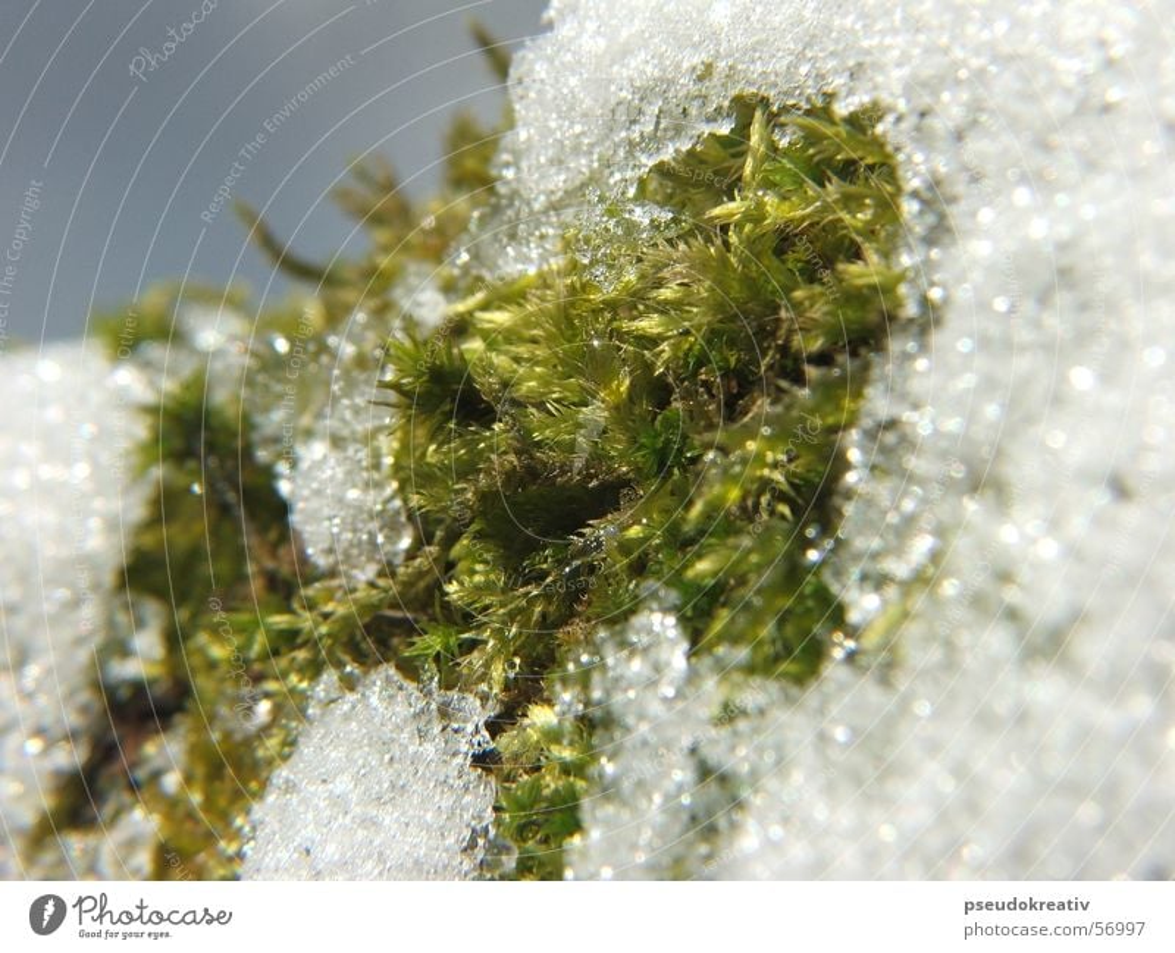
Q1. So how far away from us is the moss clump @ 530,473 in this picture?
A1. 0.073 m

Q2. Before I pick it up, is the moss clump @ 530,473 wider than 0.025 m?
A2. yes

